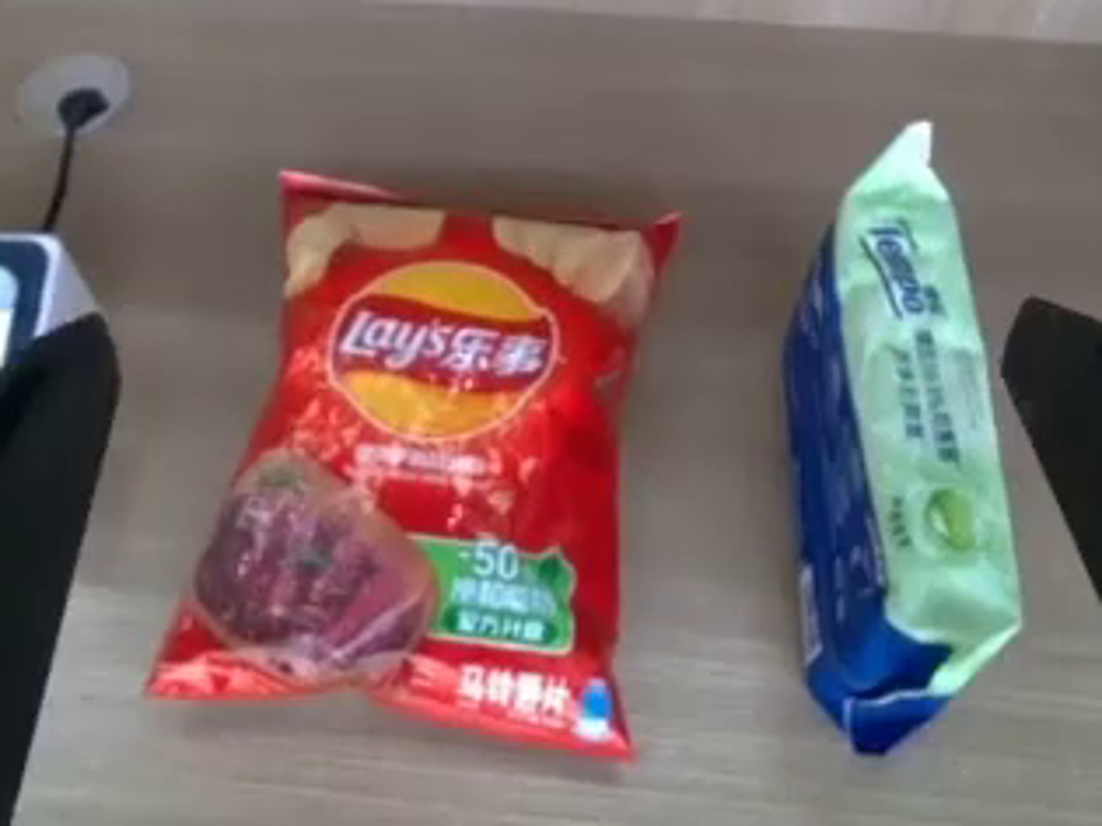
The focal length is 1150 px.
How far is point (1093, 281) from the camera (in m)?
0.53
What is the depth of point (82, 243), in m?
0.54
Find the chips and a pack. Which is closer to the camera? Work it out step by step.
Chips: pixel (421, 460), depth ~ 40.2 cm
Pack: pixel (914, 442), depth ~ 36.0 cm
Compare the depths: 36.0 < 40.2
Closer to the camera: pack
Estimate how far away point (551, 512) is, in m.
0.40
